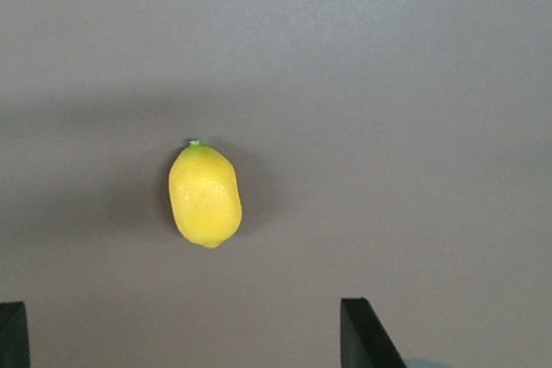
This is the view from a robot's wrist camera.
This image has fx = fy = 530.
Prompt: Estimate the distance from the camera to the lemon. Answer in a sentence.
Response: I'd estimate 44.0 cm.

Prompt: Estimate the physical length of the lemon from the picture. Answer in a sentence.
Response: That's around 9.3 cm.

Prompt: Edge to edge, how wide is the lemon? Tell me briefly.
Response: Something like 5.6 cm.

